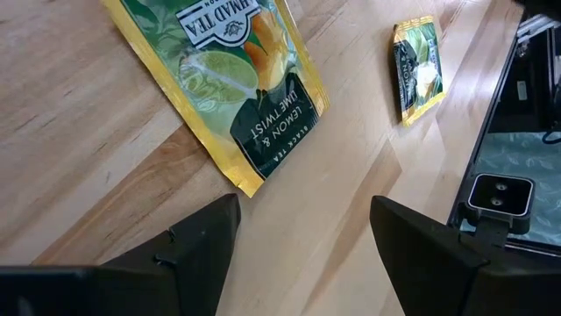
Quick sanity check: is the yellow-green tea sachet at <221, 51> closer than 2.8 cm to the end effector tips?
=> No
